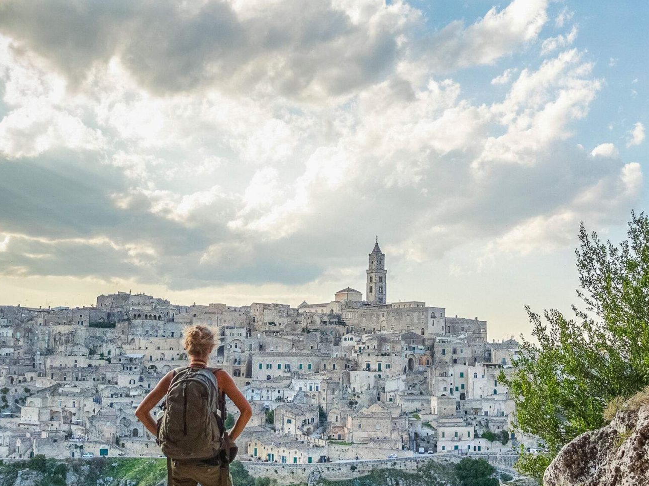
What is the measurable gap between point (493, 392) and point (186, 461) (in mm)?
77152

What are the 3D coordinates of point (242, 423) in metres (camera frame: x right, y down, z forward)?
(-0.48, 1.07, 4.62)

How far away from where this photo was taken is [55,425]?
2523 inches

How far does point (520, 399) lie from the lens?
12929 millimetres

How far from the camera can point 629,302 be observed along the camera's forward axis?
39.8ft

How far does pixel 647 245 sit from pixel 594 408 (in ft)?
10.0

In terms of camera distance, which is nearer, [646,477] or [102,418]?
[646,477]

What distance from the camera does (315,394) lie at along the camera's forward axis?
75564mm

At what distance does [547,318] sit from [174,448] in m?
10.1

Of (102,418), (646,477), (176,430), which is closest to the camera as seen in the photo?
(176,430)

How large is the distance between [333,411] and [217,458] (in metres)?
63.9

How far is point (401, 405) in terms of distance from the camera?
7150 centimetres

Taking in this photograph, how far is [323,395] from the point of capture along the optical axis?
74.9 metres

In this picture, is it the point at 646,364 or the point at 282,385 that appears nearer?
the point at 646,364

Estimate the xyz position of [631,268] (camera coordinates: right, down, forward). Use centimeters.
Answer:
(536, 44, 1253)

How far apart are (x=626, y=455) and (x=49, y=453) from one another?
59377mm

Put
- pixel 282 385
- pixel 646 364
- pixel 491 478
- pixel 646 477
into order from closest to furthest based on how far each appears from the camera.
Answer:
pixel 646 477 < pixel 646 364 < pixel 491 478 < pixel 282 385

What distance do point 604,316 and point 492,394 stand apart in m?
68.3

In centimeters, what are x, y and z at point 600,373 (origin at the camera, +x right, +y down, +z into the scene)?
(460, 217, 1213)

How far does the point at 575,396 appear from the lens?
12195 mm

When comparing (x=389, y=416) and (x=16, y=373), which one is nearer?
(x=389, y=416)

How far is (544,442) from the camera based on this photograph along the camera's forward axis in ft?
44.9

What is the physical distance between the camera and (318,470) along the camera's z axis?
5245cm
